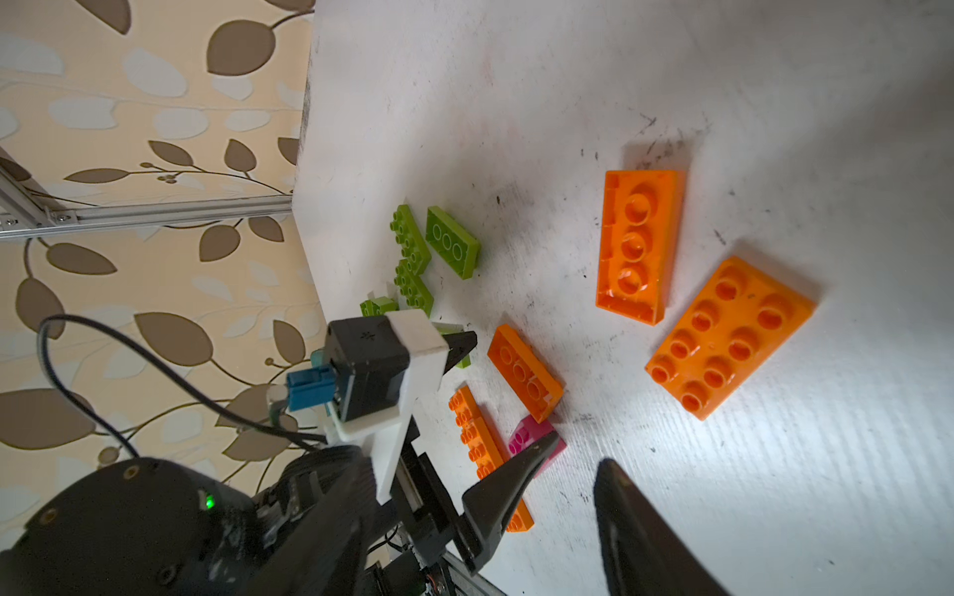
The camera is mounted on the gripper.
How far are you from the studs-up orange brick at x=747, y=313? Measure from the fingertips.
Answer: 112 mm.
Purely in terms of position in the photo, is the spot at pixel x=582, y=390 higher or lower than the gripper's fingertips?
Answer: Higher.
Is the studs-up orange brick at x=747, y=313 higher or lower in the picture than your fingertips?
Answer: Higher.
